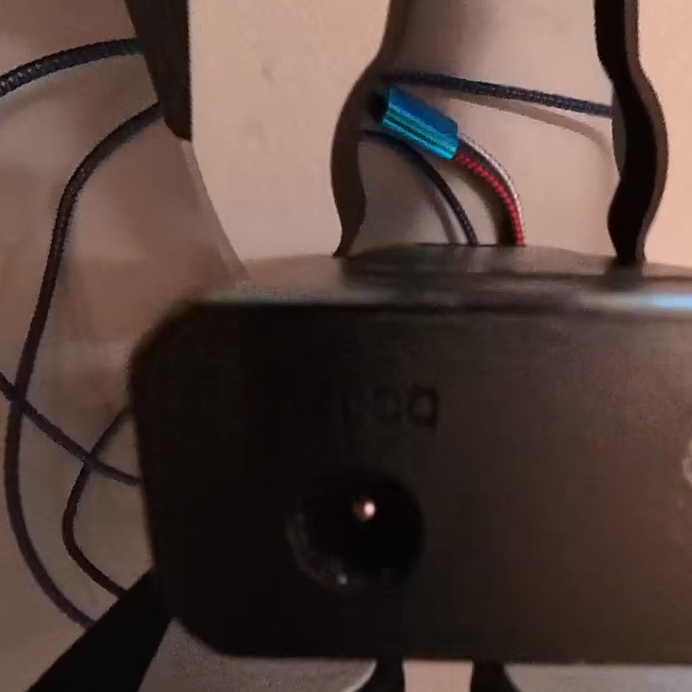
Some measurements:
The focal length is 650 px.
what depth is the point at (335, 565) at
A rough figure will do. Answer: That's 0.05 m.
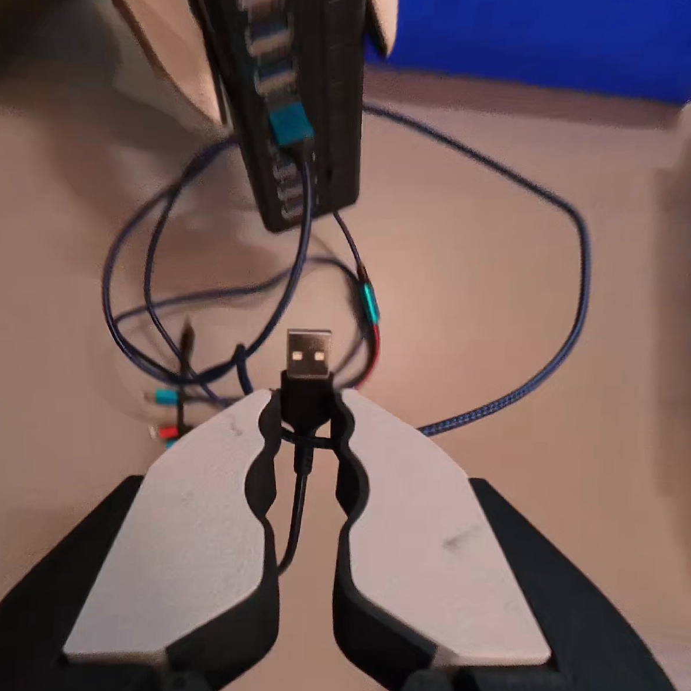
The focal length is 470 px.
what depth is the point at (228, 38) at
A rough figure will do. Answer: That's 0.16 m.
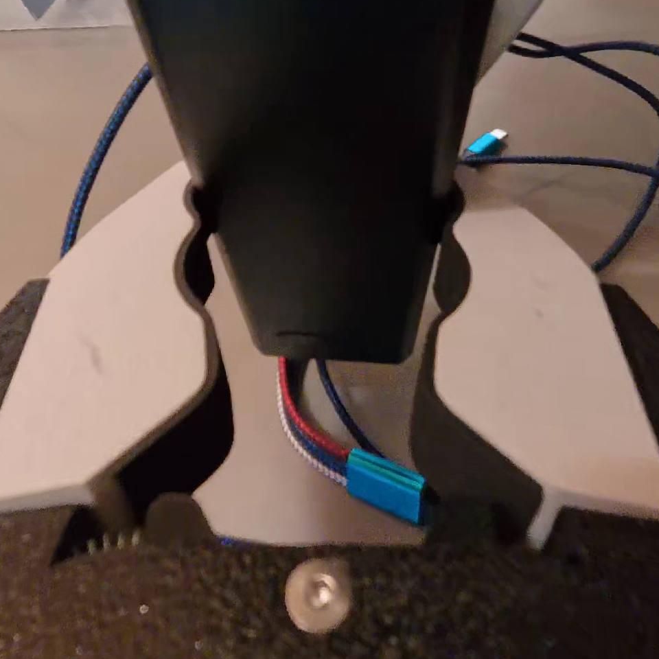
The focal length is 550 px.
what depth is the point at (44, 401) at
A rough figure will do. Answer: That's 0.07 m.
